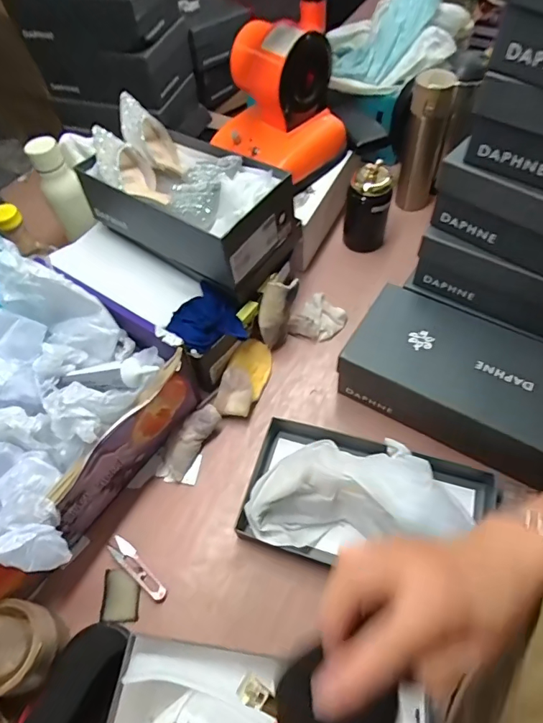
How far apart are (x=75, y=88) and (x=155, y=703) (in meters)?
1.145

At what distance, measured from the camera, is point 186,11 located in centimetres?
115.4

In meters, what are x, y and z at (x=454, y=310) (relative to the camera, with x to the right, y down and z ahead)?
(0.261, -0.073, 0.657)

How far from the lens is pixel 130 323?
2.069 ft

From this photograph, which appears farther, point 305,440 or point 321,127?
point 321,127

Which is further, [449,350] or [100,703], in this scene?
[449,350]

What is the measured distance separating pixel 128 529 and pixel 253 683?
0.393 m

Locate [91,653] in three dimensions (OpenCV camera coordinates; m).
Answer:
(-0.202, 0.329, 0.518)

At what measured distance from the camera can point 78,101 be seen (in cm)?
104.0

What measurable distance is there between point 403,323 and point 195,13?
103.2 centimetres

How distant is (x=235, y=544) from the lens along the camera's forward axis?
0.592m

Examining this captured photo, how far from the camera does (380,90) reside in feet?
2.893

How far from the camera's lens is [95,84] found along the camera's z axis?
993 millimetres

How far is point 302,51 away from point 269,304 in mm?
381

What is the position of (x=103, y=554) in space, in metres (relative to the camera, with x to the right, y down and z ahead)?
(-0.223, 0.256, 0.610)

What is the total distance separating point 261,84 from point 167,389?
505 millimetres

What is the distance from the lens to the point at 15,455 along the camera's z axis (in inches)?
20.52

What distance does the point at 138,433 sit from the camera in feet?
1.940

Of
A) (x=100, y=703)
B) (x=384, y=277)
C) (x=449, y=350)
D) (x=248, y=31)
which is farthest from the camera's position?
(x=384, y=277)

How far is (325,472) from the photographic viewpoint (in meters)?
0.561

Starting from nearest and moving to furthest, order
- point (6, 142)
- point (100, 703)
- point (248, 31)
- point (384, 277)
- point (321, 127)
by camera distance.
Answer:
point (100, 703) → point (248, 31) → point (321, 127) → point (384, 277) → point (6, 142)

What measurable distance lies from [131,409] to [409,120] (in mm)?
687

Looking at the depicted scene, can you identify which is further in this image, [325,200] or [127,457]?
[325,200]
